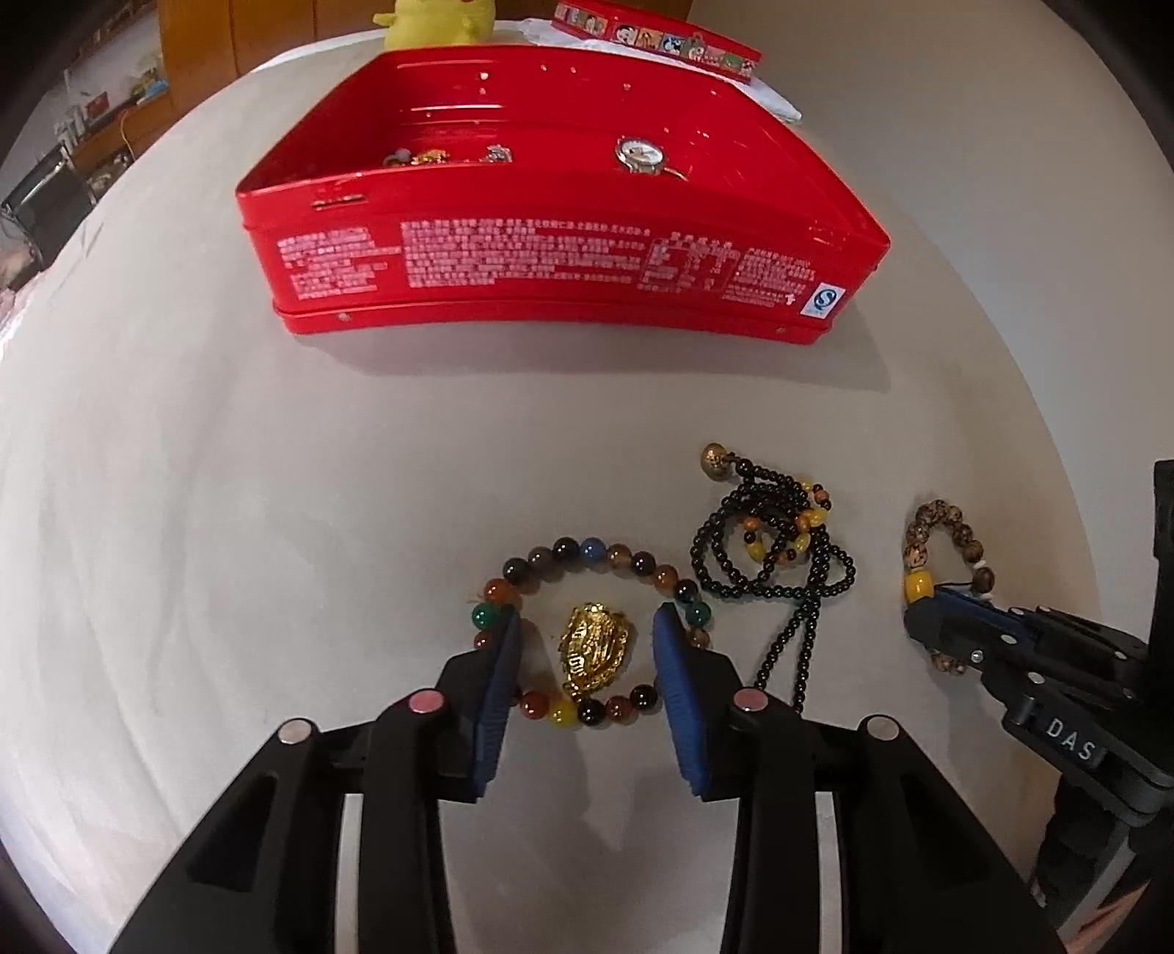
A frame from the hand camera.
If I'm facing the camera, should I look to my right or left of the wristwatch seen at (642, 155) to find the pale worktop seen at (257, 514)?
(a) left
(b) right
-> (b)
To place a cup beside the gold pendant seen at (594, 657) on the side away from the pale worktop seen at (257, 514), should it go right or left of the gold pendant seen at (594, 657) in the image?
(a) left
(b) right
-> (b)
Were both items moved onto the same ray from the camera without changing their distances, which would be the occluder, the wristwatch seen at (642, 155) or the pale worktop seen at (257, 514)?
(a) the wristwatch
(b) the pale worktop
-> (b)
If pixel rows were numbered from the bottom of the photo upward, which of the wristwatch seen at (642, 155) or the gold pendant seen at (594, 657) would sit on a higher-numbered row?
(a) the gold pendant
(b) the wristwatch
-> (b)
